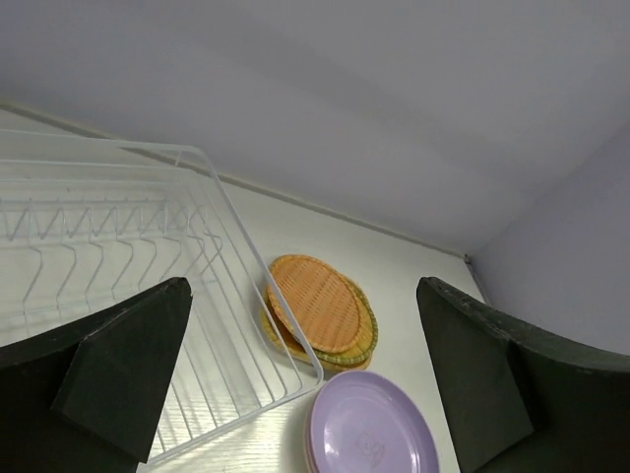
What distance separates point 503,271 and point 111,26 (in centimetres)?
98.3

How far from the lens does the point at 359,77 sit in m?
0.678

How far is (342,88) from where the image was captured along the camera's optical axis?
69.0 cm

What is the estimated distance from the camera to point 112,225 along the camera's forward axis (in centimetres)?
54.5

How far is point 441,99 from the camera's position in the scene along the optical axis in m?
0.731

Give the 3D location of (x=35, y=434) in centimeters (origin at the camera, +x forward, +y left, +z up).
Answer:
(7.0, 5.2, -3.5)

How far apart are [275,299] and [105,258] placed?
0.236 meters

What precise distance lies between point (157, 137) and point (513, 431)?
0.756m

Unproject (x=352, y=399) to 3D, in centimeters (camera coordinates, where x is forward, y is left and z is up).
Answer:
(53.2, -4.9, -21.8)

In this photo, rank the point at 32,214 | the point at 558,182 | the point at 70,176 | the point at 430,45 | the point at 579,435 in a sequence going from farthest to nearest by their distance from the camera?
the point at 558,182 → the point at 430,45 → the point at 70,176 → the point at 32,214 → the point at 579,435

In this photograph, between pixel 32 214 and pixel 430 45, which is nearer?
pixel 32 214

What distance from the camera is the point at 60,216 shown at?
20.28 inches

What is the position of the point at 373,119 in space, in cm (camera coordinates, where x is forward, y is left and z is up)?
(74.7, -10.8, 23.7)

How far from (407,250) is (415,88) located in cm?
34.8

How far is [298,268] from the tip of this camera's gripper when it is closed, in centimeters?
50.1

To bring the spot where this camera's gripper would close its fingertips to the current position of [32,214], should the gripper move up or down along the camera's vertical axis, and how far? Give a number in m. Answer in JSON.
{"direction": "up", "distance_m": 0.052}

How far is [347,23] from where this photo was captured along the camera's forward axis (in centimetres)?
60.8

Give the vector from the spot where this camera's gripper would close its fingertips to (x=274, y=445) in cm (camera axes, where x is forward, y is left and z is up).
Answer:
(30.2, 4.6, -22.4)

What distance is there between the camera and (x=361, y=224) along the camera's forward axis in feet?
2.870

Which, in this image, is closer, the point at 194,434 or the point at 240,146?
the point at 194,434

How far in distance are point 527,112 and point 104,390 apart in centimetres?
89.1

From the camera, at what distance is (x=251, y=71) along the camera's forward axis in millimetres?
645

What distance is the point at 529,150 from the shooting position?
0.856 meters

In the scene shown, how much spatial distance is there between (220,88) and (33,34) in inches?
10.68

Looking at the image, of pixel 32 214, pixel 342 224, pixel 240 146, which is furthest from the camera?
pixel 342 224

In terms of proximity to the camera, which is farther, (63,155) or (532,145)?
(532,145)

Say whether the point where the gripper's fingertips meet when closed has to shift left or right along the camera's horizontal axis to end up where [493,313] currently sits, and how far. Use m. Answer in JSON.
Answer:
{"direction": "right", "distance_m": 0.053}
